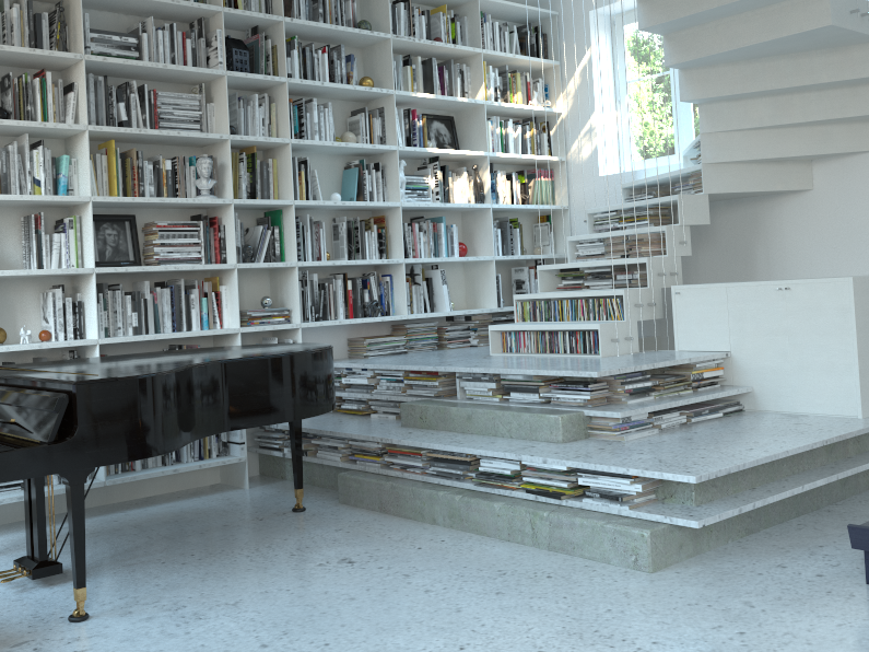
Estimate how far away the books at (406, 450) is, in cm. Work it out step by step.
Opposite edges: (386, 446), (431, 450)
Real span ≈ 22.7 cm
Span in pixels = sqrt((431 - 386)^2 + (450 - 446)^2) = 45 px
Focal length ≈ 970 px
Distance = focal length * real span / span in pixels = 970 * 22.7 / 45 = 489.3 cm
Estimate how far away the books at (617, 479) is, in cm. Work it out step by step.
Opposite edges: (578, 478), (658, 479)
Real span ≈ 31.9 cm
Span in pixels = sqrt((658 - 578)^2 + (479 - 478)^2) = 80 px
Distance = focal length * real span / span in pixels = 970 * 31.9 / 80 = 386.8 cm
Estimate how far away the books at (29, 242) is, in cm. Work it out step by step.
Opposite edges: (28, 215), (30, 269)
Real span ≈ 28.1 cm
Span in pixels = sqrt((30 - 28)^2 + (269 - 215)^2) = 54 px
Distance = focal length * real span / span in pixels = 970 * 28.1 / 54 = 504.8 cm
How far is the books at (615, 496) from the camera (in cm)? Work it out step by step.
Opposite edges: (584, 495), (655, 497)
Real span ≈ 27.8 cm
Span in pixels = sqrt((655 - 584)^2 + (497 - 495)^2) = 71 px
Distance = focal length * real span / span in pixels = 970 * 27.8 / 71 = 379.8 cm
